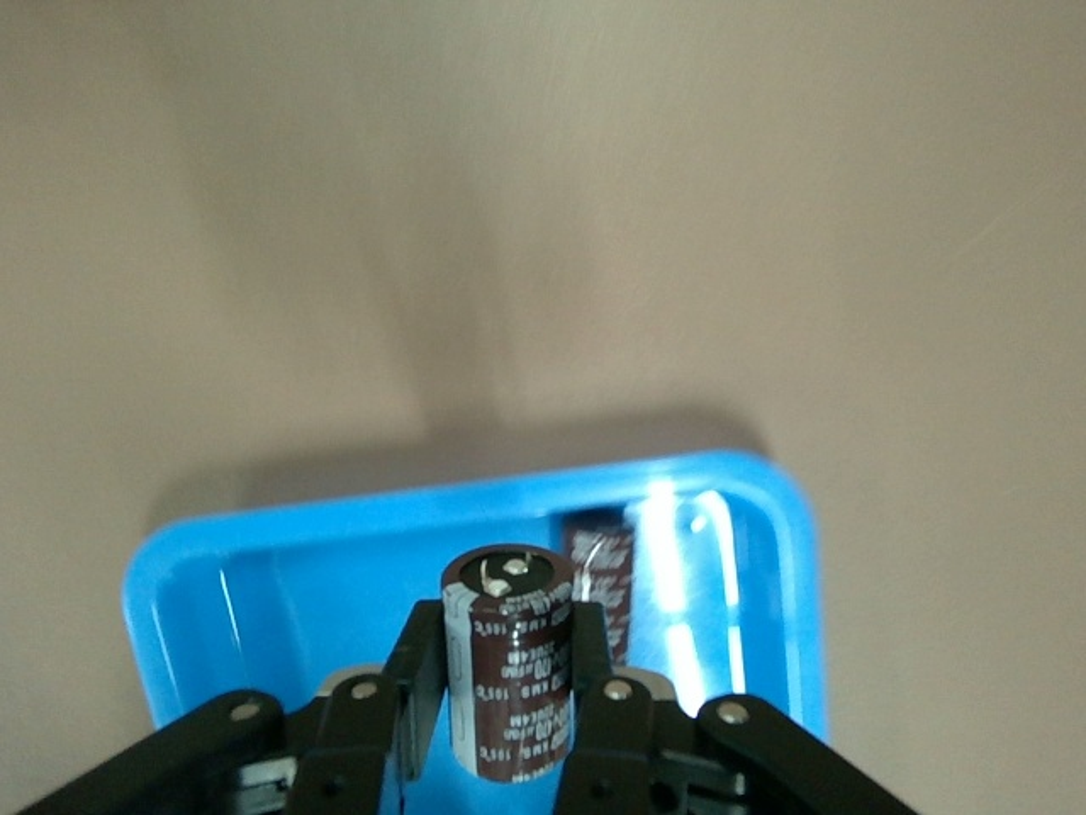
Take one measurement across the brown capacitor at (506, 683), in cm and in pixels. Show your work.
Real span ≈ 5.2 cm
Endpoints: (504, 783), (509, 546)
Span in the image = √((509 - 504)² + (783 - 546)²) = 237 px
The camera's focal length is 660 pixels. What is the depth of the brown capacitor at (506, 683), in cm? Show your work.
Distance = focal length · real span / span in the image = 660 · 5.2 / 237 = 14.5 cm
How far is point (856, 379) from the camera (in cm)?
25.7
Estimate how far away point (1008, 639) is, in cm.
27.8
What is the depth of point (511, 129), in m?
0.240
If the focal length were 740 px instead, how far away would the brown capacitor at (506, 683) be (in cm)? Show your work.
Distance = focal length · real span / span in the image = 740 · 5.2 / 237 = 16.2 cm
